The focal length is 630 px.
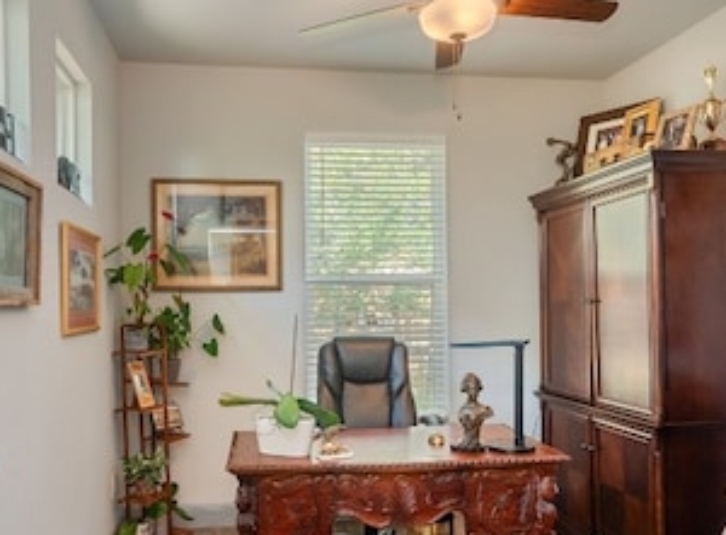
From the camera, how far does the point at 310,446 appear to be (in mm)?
2384

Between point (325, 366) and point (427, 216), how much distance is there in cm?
143

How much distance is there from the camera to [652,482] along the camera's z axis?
9.61 ft

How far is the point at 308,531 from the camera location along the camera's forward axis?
7.31 feet

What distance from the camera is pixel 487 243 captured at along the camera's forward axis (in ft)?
14.4

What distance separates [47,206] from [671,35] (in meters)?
3.48

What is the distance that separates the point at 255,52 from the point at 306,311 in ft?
5.33

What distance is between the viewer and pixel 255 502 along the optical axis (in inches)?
87.5

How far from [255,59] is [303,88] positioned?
1.20 ft

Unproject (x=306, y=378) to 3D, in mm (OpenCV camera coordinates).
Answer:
(-387, 747, 4114)

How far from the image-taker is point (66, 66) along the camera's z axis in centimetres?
304

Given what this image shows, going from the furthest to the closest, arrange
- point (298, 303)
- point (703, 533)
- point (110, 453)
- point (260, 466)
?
point (298, 303), point (110, 453), point (703, 533), point (260, 466)

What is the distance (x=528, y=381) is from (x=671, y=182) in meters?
1.76

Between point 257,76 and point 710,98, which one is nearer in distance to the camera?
point 710,98

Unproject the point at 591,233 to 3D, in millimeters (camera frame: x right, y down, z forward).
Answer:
(1240, -168, 3566)

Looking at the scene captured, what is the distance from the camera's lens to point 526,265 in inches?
174

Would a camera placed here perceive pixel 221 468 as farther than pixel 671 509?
Yes

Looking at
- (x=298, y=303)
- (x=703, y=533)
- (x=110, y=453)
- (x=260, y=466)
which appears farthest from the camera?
(x=298, y=303)

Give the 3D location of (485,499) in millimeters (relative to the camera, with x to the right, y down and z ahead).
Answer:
(448, 873, 2320)

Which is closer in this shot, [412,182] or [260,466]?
[260,466]

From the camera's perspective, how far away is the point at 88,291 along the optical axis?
310cm

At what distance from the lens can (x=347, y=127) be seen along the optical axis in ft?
14.0

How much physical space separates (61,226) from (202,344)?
4.92 feet
